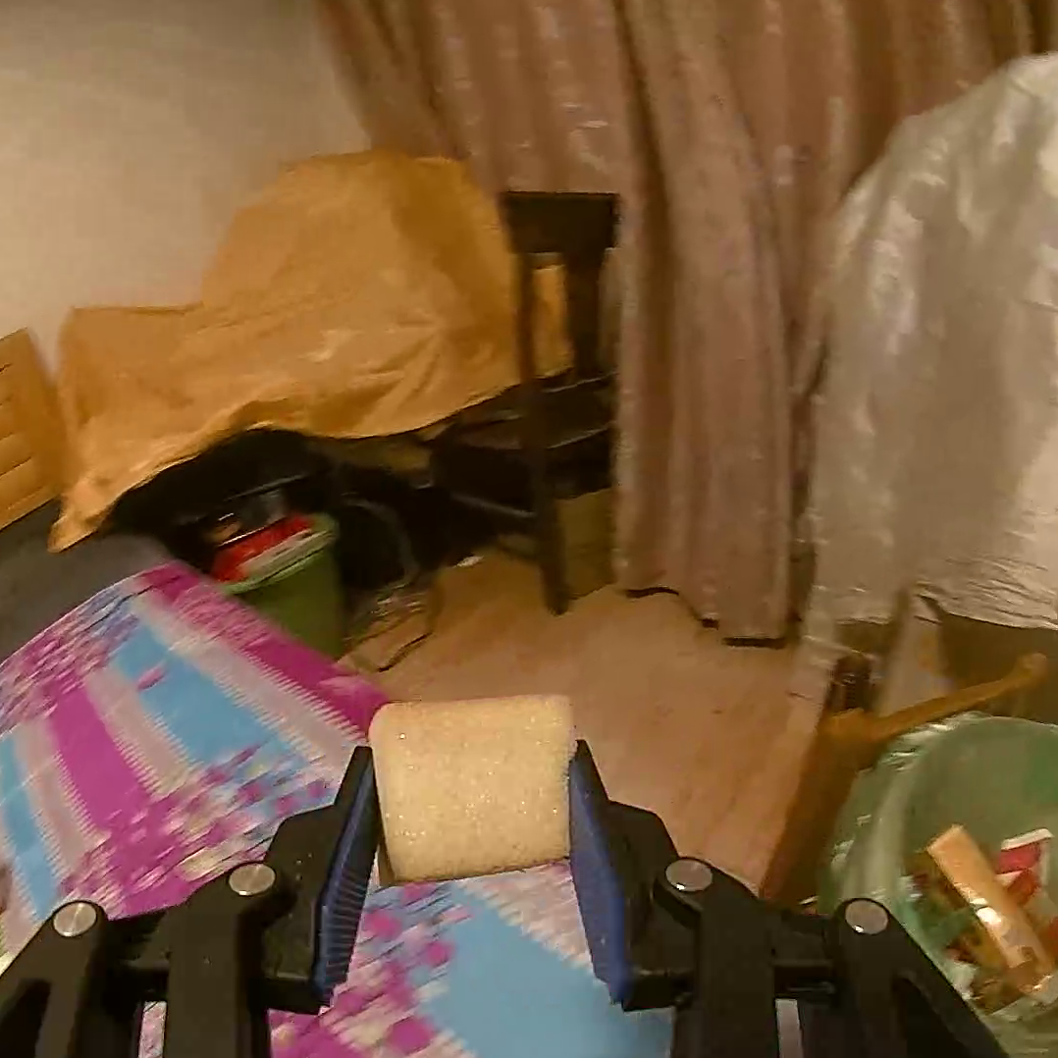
Question: Tell me the width of the sponge in the real world. Report lengths in inches.
Answer: 1.3

Question: How far is the sponge from where the picture was taken, in inches?
Answer: 4.1

